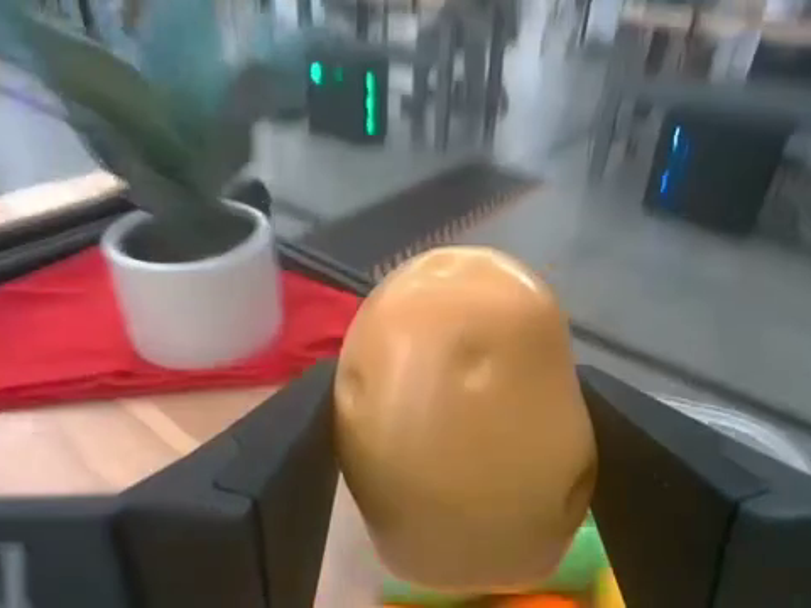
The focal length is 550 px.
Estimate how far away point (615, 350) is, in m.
1.747
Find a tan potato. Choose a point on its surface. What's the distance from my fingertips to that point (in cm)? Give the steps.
Where the fingertips would meet: pixel (462, 393), depth ≈ 10.9 cm
Tan potato: pixel (468, 458), depth ≈ 8.1 cm
Forward = object depth − fingertip depth = 8.1 − 10.9 = -2.8 cm
Right of the fingertips ≈ -0.2 cm
Down from the fingertips ≈ 0.5 cm
Straight-line distance = √(forward² + right² + down²) = √((-2.8)² + (-0.2)² + 0.5²) = 2.9 cm
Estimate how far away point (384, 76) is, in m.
3.166
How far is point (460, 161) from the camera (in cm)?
318.9
